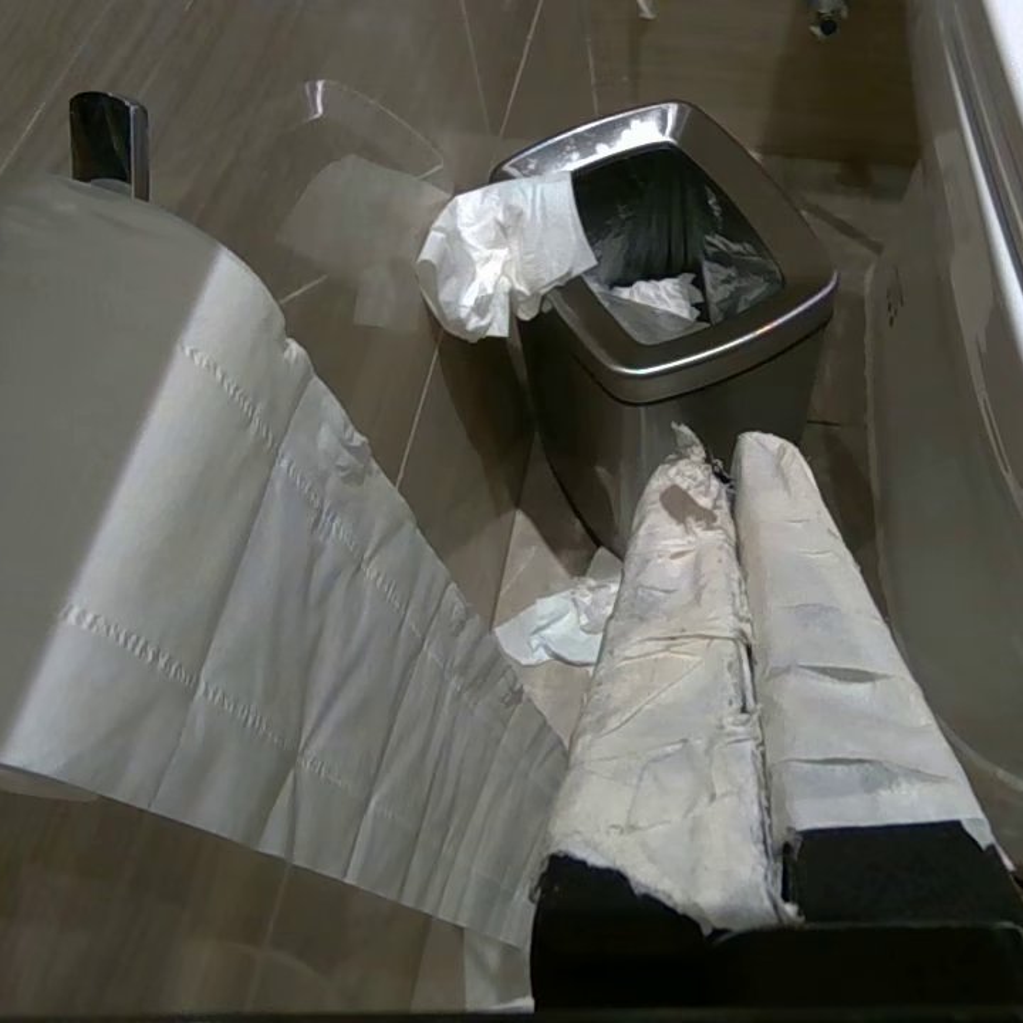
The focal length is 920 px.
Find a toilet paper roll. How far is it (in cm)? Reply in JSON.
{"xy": [97, 584], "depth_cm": 14.8}
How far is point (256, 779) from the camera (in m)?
0.20
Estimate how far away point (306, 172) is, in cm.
37.9
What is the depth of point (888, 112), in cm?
97.6
